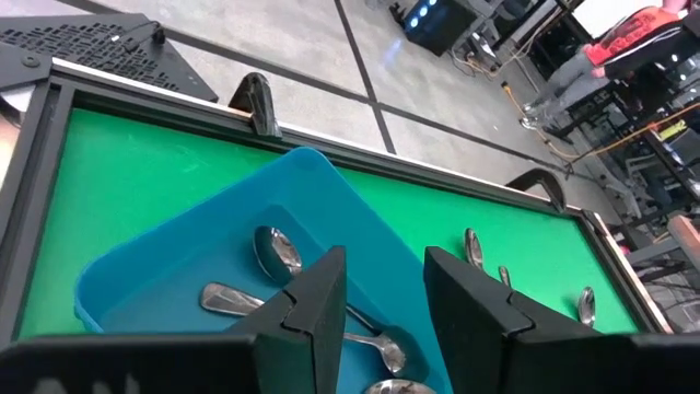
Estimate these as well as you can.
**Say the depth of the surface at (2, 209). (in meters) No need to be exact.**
approx. 0.2 meters

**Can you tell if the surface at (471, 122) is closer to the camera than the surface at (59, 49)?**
no

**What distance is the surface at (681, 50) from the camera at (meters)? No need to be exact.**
approx. 3.4 meters

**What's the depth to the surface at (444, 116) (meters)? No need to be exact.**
approx. 2.6 meters

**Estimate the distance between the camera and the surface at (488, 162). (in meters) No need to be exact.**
approx. 2.6 meters

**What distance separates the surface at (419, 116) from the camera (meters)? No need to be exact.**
approx. 2.4 meters

